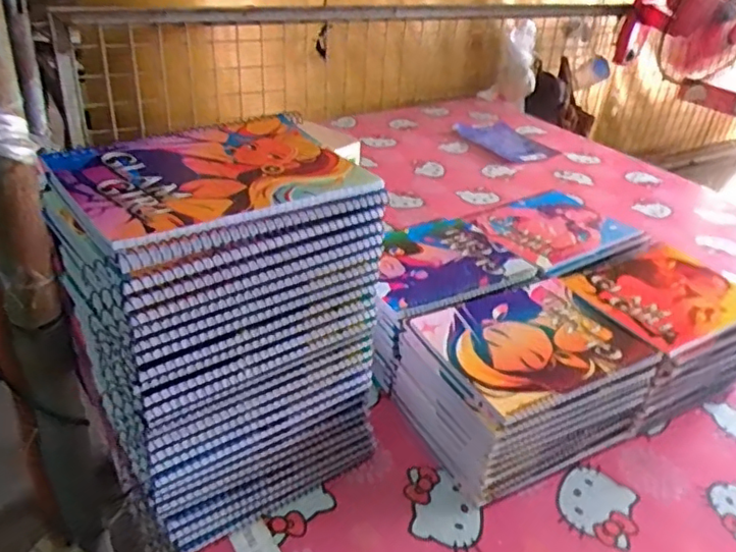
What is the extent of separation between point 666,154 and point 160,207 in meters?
2.707

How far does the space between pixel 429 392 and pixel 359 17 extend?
3.667 ft

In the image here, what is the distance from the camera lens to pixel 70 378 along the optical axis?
80.7cm

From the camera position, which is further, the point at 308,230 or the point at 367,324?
the point at 367,324

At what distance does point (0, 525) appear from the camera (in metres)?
1.463

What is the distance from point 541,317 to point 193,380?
1.213ft

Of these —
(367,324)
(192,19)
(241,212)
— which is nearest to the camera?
(241,212)

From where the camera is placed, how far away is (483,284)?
684mm

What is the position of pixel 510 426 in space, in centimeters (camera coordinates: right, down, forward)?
(11.9, 12.6, 51.4)

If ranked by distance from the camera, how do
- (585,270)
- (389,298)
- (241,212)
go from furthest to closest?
(585,270)
(389,298)
(241,212)

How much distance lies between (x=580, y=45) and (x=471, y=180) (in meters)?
0.949

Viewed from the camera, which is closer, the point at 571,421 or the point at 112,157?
the point at 112,157

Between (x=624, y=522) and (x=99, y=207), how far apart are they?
520mm

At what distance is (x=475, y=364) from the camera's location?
1.865ft

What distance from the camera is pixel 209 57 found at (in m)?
1.311

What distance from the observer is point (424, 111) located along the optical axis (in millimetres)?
1546

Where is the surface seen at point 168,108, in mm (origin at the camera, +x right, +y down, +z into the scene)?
(-450, -378, 1389)

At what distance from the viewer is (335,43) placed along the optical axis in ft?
4.781

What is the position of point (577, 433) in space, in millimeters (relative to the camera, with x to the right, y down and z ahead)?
(202, 152, 593)

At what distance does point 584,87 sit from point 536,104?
348mm

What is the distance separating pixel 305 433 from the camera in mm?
528

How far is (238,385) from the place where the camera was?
0.449 metres
